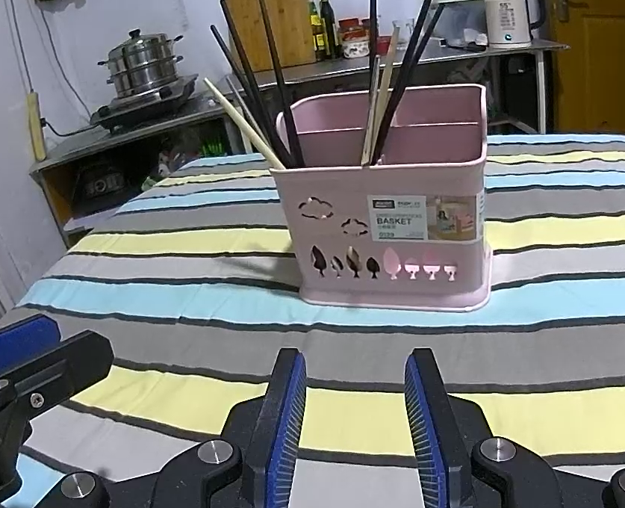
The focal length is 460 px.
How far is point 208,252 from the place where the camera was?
0.458 m

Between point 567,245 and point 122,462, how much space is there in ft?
1.216

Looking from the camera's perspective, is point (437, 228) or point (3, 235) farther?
point (3, 235)

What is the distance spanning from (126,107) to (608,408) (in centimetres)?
147.4

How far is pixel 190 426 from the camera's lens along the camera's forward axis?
0.268 m

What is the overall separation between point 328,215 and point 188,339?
14.5cm

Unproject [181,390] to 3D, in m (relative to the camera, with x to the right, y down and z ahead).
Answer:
(-0.091, 0.093, 0.298)

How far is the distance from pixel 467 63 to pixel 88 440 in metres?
1.646

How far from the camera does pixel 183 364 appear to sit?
32.1 centimetres

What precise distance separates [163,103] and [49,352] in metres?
1.358

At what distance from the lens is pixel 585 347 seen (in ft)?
0.809

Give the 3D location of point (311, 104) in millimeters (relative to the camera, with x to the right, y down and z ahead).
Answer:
(-2, -123, 368)

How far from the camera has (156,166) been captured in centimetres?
149.7

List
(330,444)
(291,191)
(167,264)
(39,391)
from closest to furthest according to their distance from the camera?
(39,391), (330,444), (291,191), (167,264)

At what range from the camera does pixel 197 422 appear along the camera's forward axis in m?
0.270

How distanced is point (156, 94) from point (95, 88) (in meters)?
0.550

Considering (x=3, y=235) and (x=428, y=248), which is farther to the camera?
(x=3, y=235)

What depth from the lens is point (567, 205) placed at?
0.392m

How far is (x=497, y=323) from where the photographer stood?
11.34 inches

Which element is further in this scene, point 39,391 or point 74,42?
point 74,42

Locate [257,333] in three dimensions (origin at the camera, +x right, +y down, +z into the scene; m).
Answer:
(-0.041, 0.059, 0.335)

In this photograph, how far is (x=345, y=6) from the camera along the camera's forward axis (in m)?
1.599

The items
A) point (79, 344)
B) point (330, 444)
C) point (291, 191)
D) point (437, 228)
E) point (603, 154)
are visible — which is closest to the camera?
point (79, 344)
